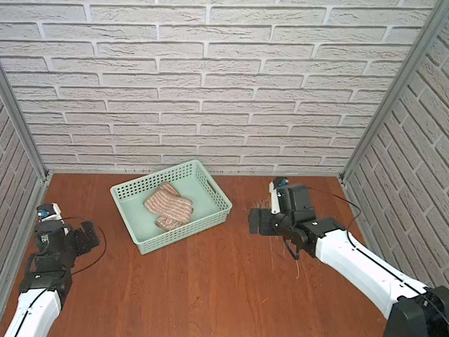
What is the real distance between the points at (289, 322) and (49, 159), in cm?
100.5
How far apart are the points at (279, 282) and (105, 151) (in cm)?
75.6
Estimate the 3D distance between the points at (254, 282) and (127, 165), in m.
0.644
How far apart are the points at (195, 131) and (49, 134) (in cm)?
51.7
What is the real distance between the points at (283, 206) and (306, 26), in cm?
51.7
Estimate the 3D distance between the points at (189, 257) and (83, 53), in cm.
67.8
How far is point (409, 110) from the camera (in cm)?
94.5
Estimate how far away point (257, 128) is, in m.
1.117
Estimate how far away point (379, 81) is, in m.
0.979
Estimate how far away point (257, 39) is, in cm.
88.0
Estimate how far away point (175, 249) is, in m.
1.026
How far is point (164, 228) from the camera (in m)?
1.037
